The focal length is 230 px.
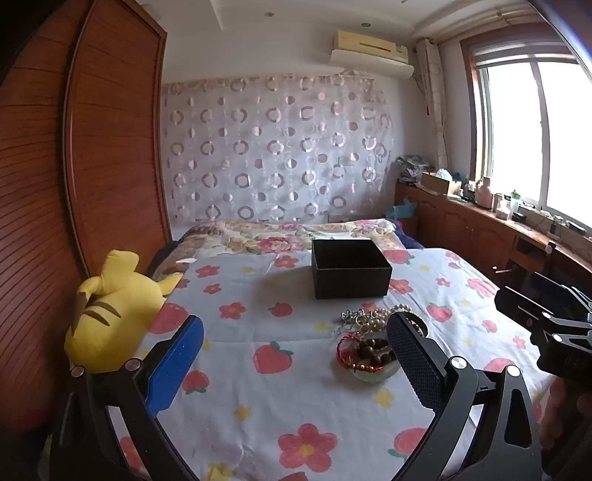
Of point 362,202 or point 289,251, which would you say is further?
point 362,202

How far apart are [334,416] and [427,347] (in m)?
0.171

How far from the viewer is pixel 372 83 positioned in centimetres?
176.6

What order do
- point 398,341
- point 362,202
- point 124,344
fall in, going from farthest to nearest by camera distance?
point 362,202 > point 124,344 > point 398,341

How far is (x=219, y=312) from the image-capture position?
339mm

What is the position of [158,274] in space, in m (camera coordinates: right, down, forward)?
(-0.604, 0.102, 0.867)

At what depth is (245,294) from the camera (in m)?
0.387

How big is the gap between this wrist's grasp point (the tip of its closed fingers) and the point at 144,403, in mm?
97

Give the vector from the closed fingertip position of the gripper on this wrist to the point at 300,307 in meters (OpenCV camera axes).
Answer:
(0.008, 0.054, 0.223)

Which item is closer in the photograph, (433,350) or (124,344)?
(433,350)

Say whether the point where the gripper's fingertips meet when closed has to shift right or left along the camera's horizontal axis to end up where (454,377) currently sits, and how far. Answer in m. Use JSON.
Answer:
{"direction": "right", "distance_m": 0.055}

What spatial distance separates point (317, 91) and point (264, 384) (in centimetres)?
231.2

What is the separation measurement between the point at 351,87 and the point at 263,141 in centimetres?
105.5

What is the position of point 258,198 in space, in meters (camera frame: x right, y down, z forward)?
(-0.362, -0.517, 2.165)

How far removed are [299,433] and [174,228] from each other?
240.7cm

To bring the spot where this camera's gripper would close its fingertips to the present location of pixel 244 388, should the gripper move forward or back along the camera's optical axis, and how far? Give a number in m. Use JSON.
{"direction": "forward", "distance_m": 0.085}

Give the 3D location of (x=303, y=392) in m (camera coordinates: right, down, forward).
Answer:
(0.008, 0.153, 0.215)

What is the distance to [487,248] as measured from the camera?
1.110 metres

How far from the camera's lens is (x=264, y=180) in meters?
2.101

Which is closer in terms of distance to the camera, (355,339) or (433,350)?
(433,350)

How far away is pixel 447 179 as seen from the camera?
153.2 cm

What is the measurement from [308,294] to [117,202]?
909mm

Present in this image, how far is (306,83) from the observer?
1747 mm

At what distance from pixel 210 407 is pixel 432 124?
2.595m

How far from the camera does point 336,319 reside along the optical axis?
0.327m

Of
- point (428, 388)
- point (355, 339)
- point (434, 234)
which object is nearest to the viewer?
point (428, 388)

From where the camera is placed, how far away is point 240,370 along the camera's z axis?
241mm
